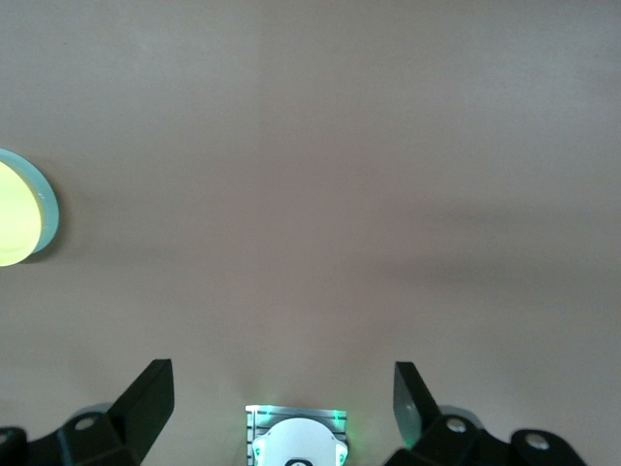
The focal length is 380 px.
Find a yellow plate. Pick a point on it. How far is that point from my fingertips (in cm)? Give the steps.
Where the fingertips would meet: at (288, 371), depth ≈ 16.4 cm
Yellow plate: at (20, 213), depth ≈ 59.6 cm
Forward = object depth - fingertip depth = 59.6 - 16.4 = 43.2 cm
Right of the fingertips ≈ -45.7 cm
Down from the fingertips ≈ -9.4 cm
Distance = √(forward² + right² + down²) = √(43.2² + (-45.7)² + (-9.4)²) = 63.6 cm
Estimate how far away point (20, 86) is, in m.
0.553
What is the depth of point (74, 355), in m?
0.699
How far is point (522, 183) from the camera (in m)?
0.577
